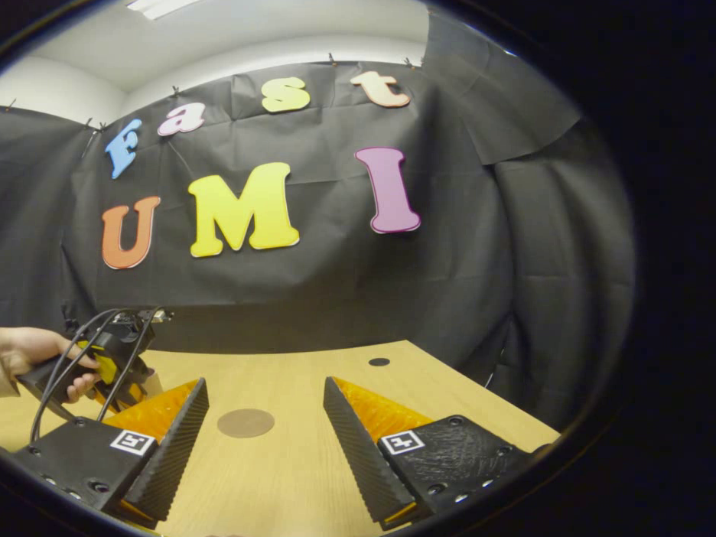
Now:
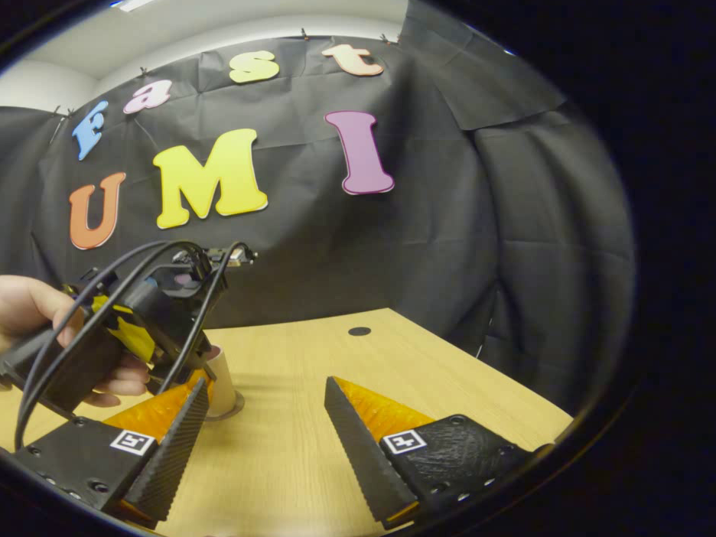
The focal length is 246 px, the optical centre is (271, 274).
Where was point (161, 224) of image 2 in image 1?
[194, 252]
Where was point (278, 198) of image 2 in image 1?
[310, 235]
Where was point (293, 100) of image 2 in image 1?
[324, 133]
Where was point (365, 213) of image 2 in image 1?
[391, 250]
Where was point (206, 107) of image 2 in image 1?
[240, 136]
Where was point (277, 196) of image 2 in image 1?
[308, 233]
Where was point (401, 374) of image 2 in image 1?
[413, 404]
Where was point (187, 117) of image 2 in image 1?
[221, 145]
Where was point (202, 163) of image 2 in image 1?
[236, 195]
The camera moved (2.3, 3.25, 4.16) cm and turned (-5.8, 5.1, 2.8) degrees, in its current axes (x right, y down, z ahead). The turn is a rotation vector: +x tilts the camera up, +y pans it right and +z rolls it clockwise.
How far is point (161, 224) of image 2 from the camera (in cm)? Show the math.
Match in image 1: (194, 252)
Lens distortion: too large to triangulate
Depth by eye ≈ 71.5 cm
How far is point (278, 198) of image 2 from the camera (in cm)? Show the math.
Match in image 1: (310, 235)
Lens distortion: too large to triangulate
Depth by eye ≈ 64.1 cm
